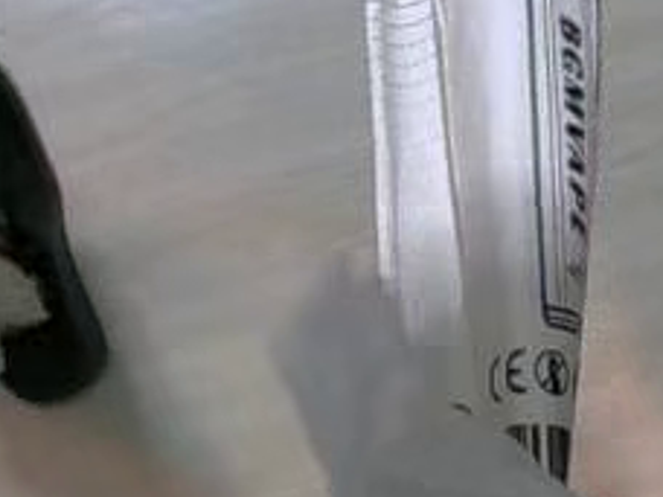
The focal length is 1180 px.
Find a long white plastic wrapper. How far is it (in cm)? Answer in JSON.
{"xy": [484, 18], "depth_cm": 13.3}
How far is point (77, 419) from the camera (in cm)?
60.8
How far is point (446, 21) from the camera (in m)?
0.134
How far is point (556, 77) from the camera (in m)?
0.132
